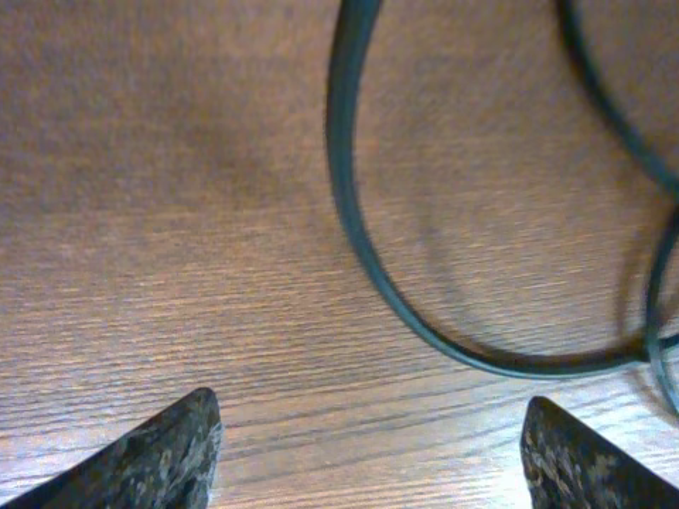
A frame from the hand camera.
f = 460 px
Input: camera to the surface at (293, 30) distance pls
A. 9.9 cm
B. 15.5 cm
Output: B. 15.5 cm
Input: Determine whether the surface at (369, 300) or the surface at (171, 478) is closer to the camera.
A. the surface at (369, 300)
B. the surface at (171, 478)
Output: B. the surface at (171, 478)
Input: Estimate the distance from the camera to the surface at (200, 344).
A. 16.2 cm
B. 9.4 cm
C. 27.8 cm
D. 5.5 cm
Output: A. 16.2 cm
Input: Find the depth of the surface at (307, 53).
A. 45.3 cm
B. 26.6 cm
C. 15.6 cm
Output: C. 15.6 cm
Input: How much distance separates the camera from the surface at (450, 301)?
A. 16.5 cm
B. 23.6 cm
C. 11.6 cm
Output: A. 16.5 cm
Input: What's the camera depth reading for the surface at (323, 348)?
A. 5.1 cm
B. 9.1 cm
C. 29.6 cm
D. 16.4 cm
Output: D. 16.4 cm
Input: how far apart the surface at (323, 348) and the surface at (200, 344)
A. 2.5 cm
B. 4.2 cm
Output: B. 4.2 cm
